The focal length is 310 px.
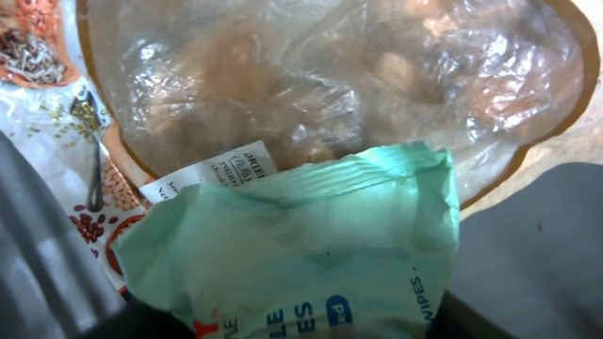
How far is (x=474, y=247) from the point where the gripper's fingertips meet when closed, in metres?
0.076

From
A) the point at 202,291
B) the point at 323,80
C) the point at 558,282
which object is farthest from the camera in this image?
the point at 558,282

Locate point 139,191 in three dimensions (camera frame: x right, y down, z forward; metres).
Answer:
(-0.051, 0.007, 0.095)

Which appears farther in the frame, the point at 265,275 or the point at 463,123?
the point at 463,123

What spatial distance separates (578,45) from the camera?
0.275ft

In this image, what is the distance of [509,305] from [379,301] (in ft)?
0.325

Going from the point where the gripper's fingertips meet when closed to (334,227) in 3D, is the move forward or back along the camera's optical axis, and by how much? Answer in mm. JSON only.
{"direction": "back", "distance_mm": 23}

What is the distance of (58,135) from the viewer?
8.7 centimetres

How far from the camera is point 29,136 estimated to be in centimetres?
8.6

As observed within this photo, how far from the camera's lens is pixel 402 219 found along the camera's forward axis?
74mm

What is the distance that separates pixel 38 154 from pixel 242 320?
78 millimetres

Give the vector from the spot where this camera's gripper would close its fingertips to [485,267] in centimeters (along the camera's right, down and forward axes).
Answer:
(7.6, 0.6, 2.9)

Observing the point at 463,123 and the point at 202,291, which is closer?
the point at 202,291

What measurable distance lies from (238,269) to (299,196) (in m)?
0.022

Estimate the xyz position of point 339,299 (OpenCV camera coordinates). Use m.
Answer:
(0.008, 0.026, 0.062)

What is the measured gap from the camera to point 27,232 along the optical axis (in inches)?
4.02

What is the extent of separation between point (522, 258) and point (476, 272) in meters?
0.021

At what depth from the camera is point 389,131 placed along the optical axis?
8.9 cm

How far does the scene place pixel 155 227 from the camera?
0.074 m

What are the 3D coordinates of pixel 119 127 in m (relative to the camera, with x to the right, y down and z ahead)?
(-0.052, -0.012, 0.086)

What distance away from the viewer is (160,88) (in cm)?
8.4

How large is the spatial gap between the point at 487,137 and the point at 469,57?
0.087ft

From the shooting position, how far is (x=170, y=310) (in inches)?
2.56

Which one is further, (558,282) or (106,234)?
(558,282)

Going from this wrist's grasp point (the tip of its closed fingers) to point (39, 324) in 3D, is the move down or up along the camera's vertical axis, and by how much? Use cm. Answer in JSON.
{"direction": "down", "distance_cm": 2.0}

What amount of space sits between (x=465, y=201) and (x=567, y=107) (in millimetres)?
41

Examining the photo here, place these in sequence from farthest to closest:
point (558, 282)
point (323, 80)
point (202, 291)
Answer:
1. point (558, 282)
2. point (323, 80)
3. point (202, 291)
